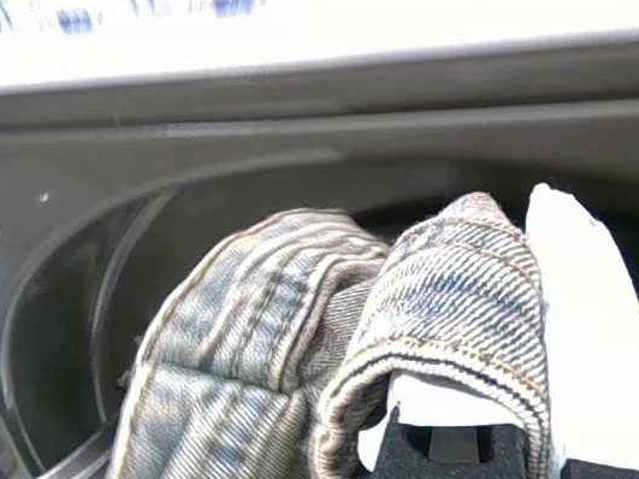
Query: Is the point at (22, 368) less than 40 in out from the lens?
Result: yes
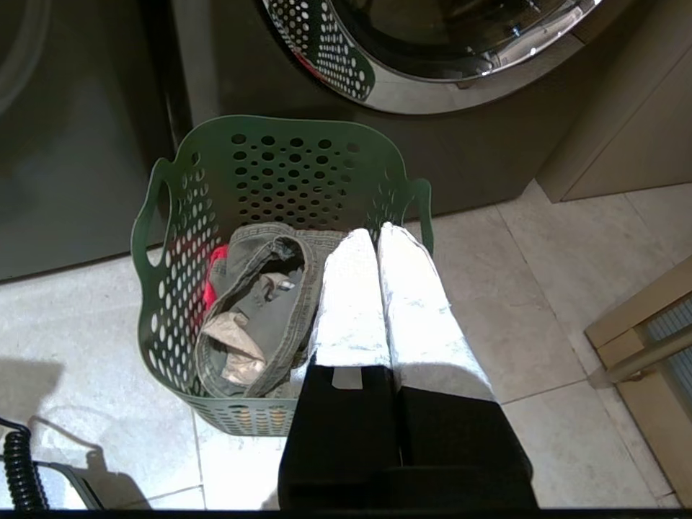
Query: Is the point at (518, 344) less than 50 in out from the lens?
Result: yes
